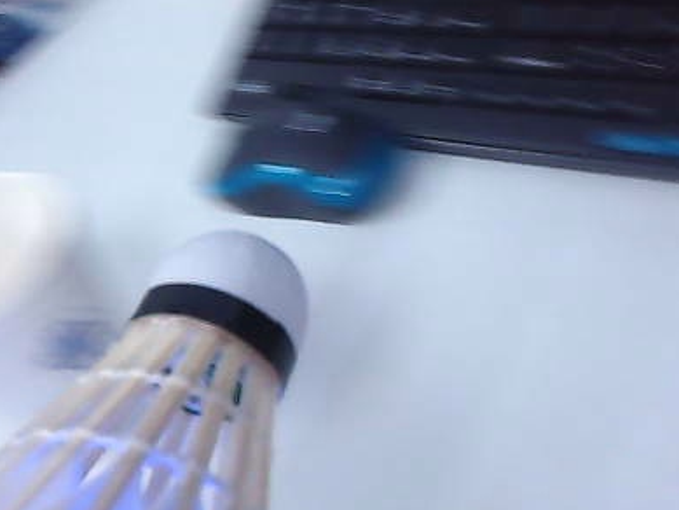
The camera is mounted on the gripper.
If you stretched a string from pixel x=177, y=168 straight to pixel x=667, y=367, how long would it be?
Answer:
roughly 27.2 cm
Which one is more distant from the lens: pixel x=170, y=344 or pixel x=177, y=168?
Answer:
pixel x=177, y=168
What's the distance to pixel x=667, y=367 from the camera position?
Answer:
roughly 26.1 cm
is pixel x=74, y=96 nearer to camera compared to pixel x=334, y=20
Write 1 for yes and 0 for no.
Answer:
0
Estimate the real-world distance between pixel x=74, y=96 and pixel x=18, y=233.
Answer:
roughly 27.5 cm
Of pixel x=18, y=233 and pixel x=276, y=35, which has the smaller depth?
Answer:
pixel x=18, y=233
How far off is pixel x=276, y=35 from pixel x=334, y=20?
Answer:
roughly 3.6 cm
